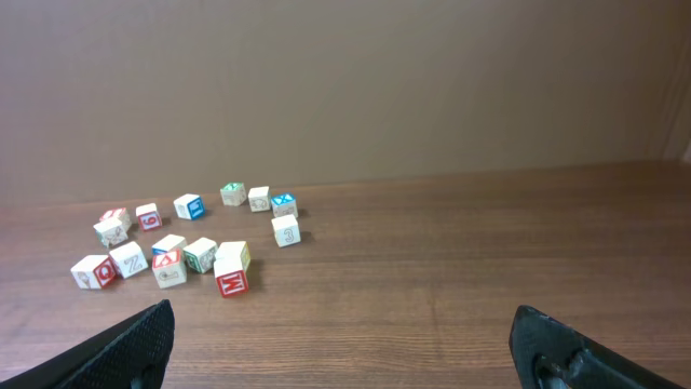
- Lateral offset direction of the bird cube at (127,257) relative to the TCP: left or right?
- That's left.
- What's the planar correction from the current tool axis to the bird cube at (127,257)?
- Move 0.267 metres left and 0.179 metres down.
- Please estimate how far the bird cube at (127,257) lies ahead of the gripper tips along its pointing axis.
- Estimated 0.284 metres.
